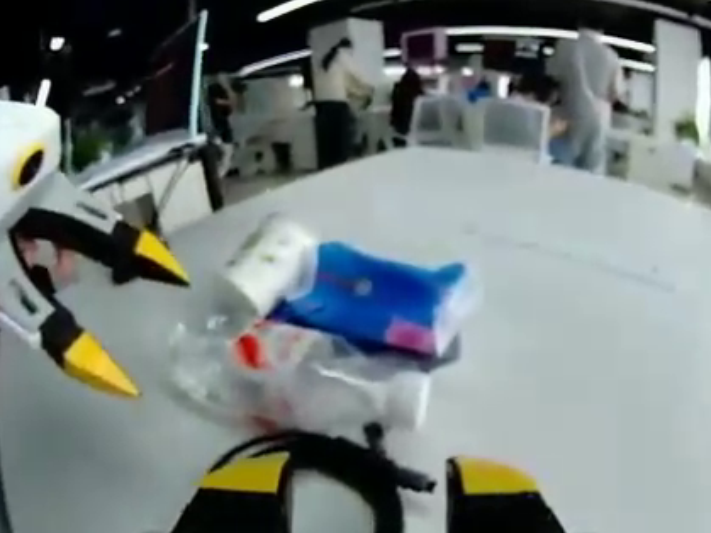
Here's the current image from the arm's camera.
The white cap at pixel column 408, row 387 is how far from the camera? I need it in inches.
7.2 in

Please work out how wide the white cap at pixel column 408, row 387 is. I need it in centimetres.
2.2 cm

